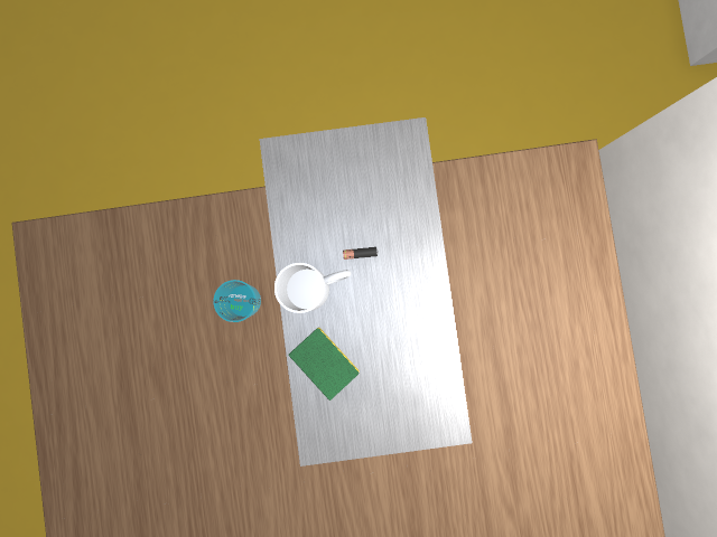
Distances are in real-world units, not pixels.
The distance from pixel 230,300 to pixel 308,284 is 118 millimetres.
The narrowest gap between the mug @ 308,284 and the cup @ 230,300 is 33 millimetres.
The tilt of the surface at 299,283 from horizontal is 0 deg.
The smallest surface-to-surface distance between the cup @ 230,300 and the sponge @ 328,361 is 76 millimetres.
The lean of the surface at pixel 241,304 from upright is 90 deg.
